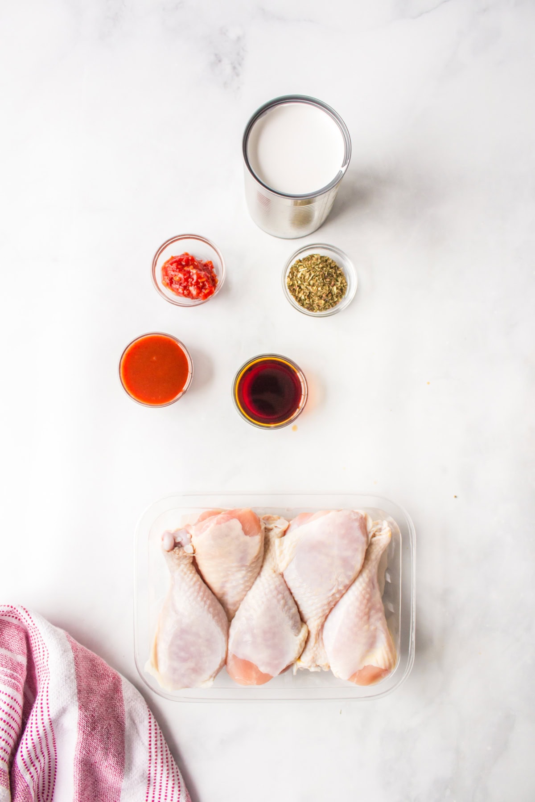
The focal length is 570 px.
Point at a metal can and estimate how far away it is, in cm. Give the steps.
Pixel: (289, 205)
Endpoints: (282, 237), (305, 96)
Size in the image = sqrt((305 - 282)**2 + (237 - 96)**2) = 143 px
Real size ~ 10.1 cm
Distance = focal length * real size / size in the image = 570 * 10.1 / 143 = 40.3 cm
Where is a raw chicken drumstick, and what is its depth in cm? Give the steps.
Pixel: (265, 621)
Endpoints: (257, 683), (278, 517)
Size in the image = sqrt((278 - 257)**2 + (683 - 517)**2) = 167 px
Real size ~ 12.1 cm
Distance = focal length * real size / size in the image = 570 * 12.1 / 167 = 41.3 cm
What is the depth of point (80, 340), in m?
0.466
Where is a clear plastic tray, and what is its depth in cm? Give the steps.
Pixel: (286, 508)
Endpoints: (136, 580), (413, 606)
Size in the image = sqrt((413 - 136)**2 + (606 - 580)**2) = 278 px
Real size ~ 21.8 cm
Distance = focal length * real size / size in the image = 570 * 21.8 / 278 = 44.7 cm
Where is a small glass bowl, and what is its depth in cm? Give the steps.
Pixel: (277, 359)
Endpoints: (262, 428), (277, 353)
Size in the image = sqrt((277 - 262)**2 + (428 - 353)**2) = 76 px
Real size ~ 5.8 cm
Distance = focal length * real size / size in the image = 570 * 5.8 / 76 = 43.5 cm
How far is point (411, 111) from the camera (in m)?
0.469
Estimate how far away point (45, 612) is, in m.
0.459
